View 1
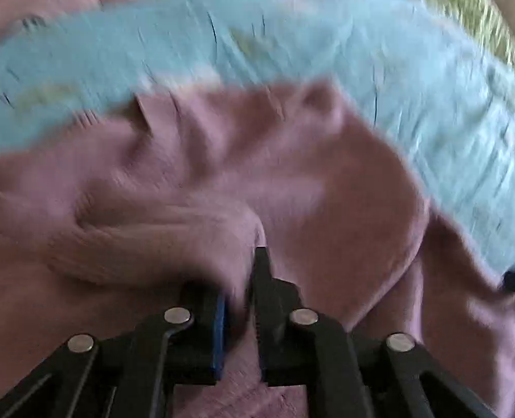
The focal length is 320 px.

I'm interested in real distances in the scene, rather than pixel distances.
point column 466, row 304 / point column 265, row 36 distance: 0.363 metres.
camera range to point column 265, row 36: 0.350 metres.
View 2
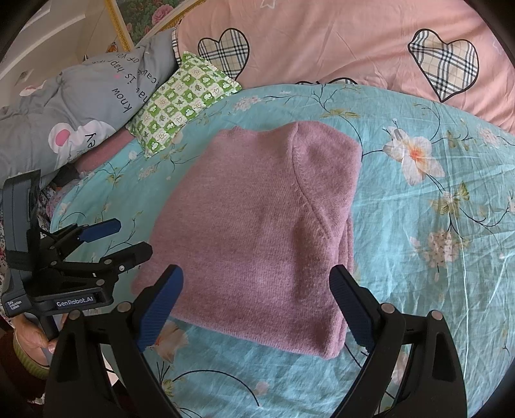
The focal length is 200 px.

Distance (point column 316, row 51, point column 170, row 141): 0.435 metres.
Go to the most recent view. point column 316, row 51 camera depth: 0.312 metres.
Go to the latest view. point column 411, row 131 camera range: 0.229 metres.
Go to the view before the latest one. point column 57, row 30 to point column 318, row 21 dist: 0.356 metres.
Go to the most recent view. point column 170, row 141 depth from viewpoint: 0.485 metres.
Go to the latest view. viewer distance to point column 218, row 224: 0.181 metres.
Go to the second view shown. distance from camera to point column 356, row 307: 0.073 metres.
